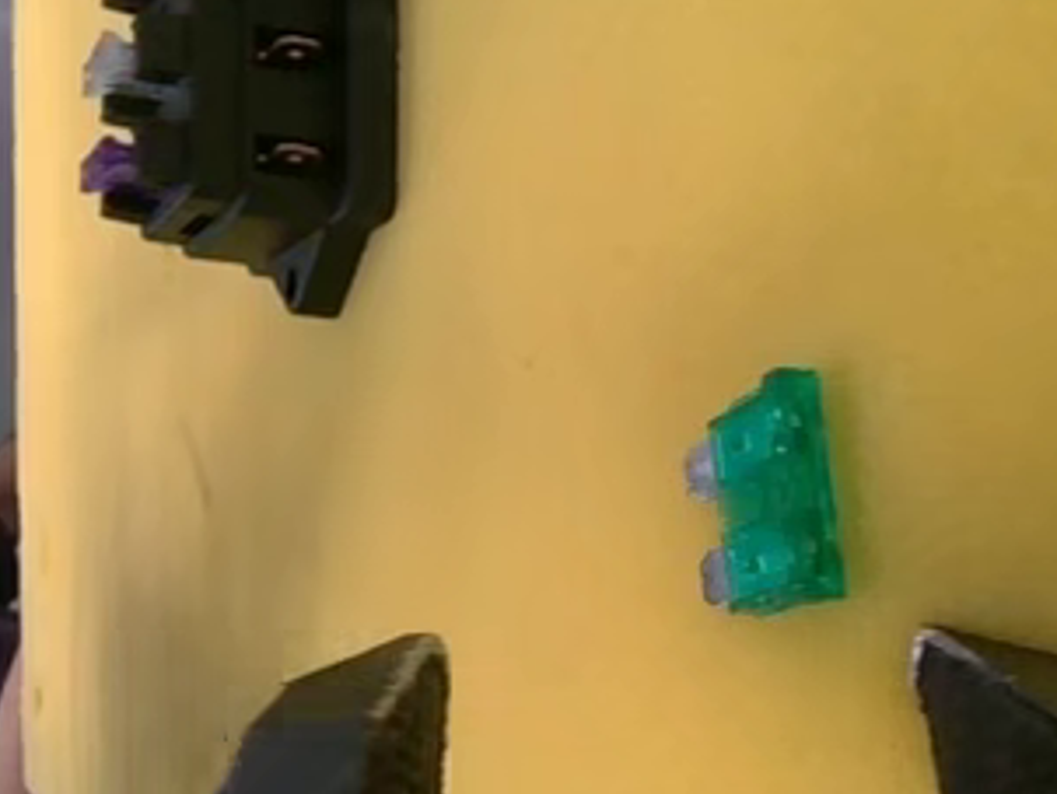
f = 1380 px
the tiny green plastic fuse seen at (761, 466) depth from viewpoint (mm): 110
